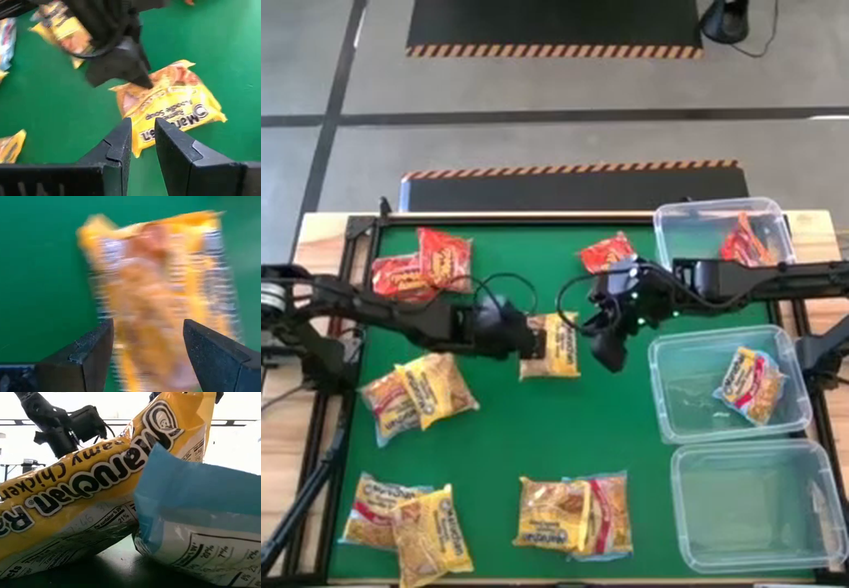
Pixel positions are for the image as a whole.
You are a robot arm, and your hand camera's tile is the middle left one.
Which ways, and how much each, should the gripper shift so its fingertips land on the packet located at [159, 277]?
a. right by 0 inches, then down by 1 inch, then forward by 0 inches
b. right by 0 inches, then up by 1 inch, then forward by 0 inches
b
